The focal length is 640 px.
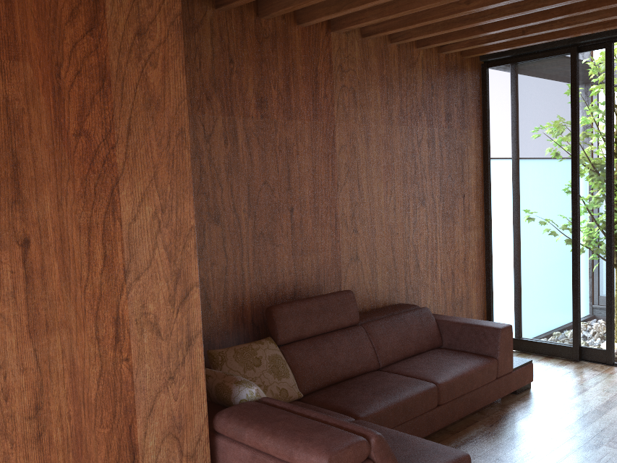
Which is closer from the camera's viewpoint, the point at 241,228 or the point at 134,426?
the point at 134,426

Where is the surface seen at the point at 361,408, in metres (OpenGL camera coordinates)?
(0.25, -0.85, -3.04)

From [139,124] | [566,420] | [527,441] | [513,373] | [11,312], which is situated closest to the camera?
[11,312]

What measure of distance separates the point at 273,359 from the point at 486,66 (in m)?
3.07

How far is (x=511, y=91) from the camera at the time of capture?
16.0 ft

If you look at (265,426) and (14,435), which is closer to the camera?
(14,435)

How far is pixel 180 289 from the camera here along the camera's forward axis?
2.23 metres

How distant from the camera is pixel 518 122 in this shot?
4844 mm

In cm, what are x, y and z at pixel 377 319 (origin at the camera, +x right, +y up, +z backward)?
(42, -54, -392)

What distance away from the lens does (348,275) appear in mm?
4033

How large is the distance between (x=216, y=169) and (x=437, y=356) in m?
1.72

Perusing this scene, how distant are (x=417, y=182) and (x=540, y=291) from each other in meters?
1.32

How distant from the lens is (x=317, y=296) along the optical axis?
3.60m

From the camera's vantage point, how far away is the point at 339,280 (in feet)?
13.1

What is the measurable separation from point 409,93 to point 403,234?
3.19 ft

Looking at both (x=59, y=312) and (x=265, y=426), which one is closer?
(x=59, y=312)

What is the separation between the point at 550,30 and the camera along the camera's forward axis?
13.2 ft

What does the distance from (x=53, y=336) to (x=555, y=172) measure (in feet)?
12.5

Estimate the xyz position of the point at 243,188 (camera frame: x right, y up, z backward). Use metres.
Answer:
(-0.35, 0.23, -3.46)

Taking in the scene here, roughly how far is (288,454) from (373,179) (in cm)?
242

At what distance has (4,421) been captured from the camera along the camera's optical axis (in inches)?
72.9

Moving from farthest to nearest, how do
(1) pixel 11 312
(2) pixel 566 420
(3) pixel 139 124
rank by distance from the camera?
(2) pixel 566 420 > (3) pixel 139 124 > (1) pixel 11 312

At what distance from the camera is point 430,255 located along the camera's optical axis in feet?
15.2
